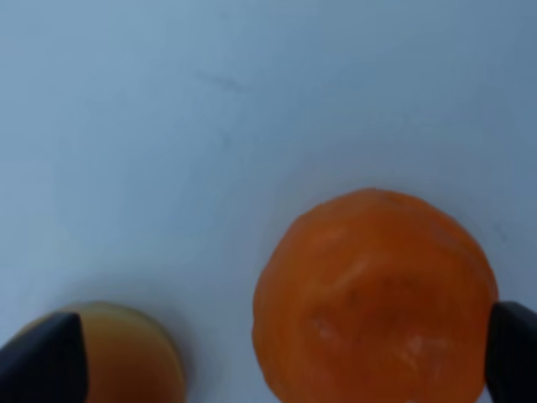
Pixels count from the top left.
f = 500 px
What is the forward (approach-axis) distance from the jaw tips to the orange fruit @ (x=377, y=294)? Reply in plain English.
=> In the pointing direction, the distance still to close between the jaws and the orange fruit @ (x=377, y=294) is 0.011 meters.
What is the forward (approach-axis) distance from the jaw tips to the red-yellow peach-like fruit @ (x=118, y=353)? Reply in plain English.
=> In the pointing direction, the distance still to close between the jaws and the red-yellow peach-like fruit @ (x=118, y=353) is 0.031 meters.
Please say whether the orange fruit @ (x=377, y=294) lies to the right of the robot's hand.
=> yes
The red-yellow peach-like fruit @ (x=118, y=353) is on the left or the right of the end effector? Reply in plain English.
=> Relative to the gripper, the red-yellow peach-like fruit @ (x=118, y=353) is on the left.
